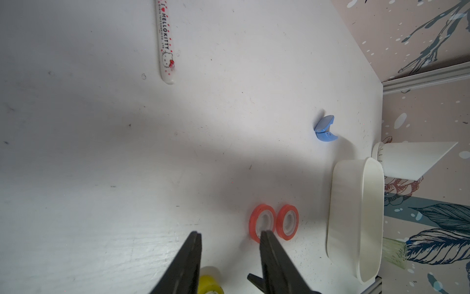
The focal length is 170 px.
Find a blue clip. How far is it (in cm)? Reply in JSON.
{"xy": [325, 136], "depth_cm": 34.4}
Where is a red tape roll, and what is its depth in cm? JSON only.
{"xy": [284, 211], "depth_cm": 27.8}
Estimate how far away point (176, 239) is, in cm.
17.8
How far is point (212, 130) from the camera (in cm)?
20.6
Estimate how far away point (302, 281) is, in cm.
6.1
